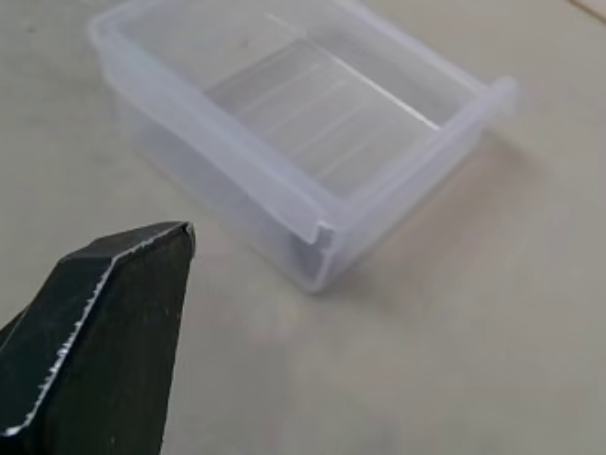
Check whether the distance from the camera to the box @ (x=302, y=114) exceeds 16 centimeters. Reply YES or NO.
YES
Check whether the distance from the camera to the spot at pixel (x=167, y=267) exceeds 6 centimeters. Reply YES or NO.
YES
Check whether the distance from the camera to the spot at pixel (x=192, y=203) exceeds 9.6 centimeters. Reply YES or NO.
YES
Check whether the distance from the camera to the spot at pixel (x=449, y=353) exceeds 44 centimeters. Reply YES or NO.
NO
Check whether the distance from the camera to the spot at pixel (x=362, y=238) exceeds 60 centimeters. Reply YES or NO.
NO
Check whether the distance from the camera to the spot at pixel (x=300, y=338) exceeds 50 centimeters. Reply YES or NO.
NO
